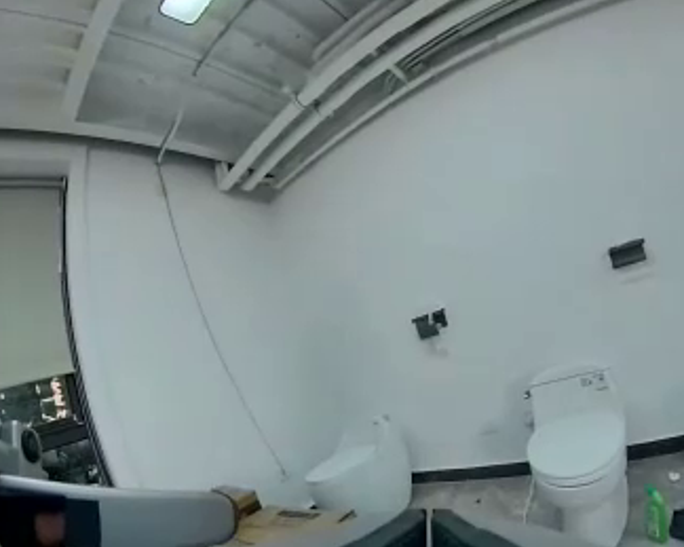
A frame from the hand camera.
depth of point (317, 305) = 244.6 cm
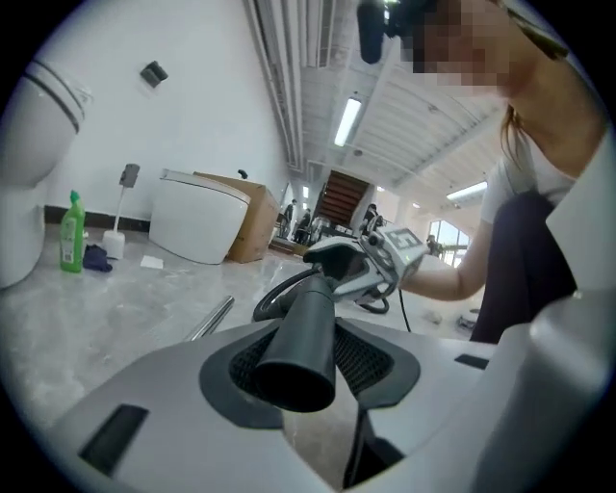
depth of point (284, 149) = 341.4 cm
